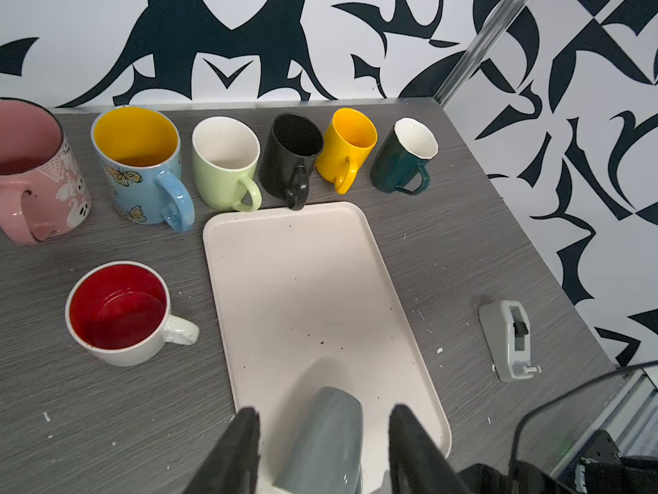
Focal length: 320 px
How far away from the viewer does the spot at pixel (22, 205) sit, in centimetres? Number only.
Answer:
27.3
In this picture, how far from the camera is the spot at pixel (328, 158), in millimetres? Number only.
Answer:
526
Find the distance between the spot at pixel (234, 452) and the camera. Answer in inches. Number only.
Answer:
2.9
